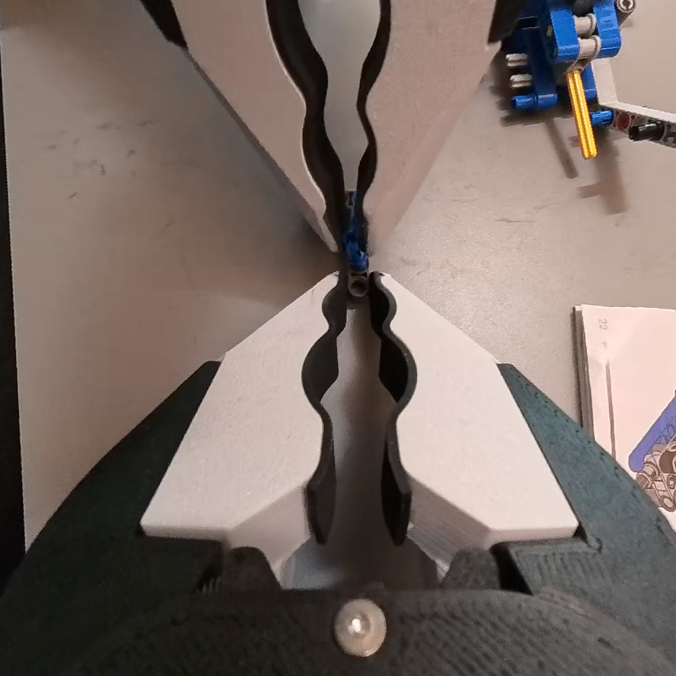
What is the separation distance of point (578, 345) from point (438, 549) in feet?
0.34

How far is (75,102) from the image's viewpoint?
0.17m

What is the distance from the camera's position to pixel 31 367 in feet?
0.50

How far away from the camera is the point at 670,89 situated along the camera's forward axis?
169mm

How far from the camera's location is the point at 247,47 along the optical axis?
8.4 cm

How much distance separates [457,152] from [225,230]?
92 millimetres

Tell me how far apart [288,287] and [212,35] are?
3.26 inches

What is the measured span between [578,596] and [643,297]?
13.1 centimetres

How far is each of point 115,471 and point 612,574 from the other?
74 mm

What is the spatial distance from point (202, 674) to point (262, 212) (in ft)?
0.46

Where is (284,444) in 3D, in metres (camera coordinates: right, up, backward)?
(-0.009, -0.018, -0.077)

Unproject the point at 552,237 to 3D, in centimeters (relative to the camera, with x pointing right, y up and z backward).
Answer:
(7.9, 3.7, -15.7)

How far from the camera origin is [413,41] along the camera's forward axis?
7.8cm

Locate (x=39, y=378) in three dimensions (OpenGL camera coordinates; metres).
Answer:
(-0.097, -0.013, -0.151)

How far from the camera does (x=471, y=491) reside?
6.9 centimetres

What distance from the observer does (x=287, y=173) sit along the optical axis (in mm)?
105

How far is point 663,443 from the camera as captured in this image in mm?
136

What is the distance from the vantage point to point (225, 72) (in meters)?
0.09
